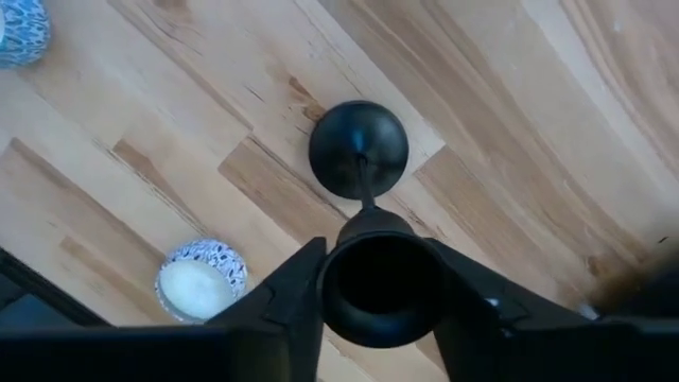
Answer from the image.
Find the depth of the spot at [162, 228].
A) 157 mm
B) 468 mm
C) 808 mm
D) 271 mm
D
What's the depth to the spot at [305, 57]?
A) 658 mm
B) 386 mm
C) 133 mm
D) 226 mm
D
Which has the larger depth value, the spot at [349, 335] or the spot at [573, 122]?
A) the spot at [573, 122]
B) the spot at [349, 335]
A
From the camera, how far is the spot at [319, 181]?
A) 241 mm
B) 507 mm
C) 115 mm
A
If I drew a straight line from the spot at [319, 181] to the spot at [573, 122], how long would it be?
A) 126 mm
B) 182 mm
B
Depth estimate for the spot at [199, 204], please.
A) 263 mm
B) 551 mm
A
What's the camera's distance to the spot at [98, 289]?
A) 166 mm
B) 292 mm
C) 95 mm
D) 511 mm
B
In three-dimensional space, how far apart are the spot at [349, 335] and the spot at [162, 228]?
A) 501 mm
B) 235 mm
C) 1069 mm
B
